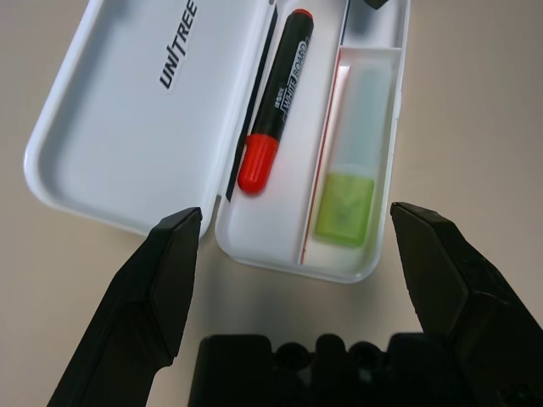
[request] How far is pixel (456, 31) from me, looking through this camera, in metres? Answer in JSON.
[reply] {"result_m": 0.208}
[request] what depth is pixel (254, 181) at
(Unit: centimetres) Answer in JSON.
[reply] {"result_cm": 18.0}
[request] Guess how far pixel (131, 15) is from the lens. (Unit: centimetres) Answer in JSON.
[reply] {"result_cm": 14.6}
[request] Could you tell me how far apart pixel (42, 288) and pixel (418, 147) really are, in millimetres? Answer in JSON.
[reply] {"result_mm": 227}
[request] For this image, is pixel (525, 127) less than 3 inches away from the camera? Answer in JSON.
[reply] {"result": false}
